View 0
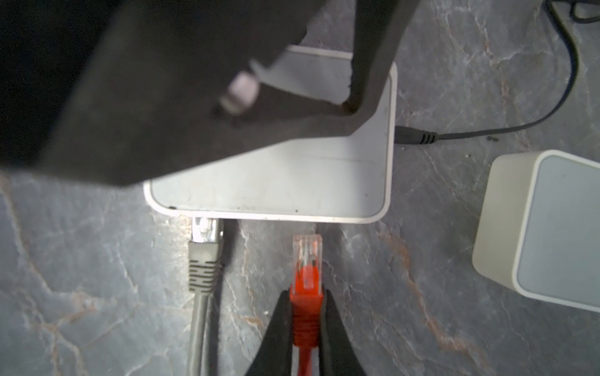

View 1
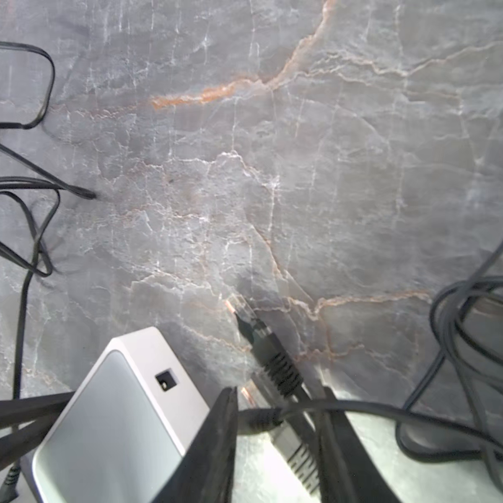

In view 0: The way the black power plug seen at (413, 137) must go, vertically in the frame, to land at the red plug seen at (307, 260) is down.
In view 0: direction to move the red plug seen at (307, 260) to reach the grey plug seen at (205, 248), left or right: left
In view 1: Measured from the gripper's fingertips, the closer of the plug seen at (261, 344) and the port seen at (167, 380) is the plug.
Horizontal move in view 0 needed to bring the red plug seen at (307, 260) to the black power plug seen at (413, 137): right.
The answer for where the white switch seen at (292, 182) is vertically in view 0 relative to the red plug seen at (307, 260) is up.
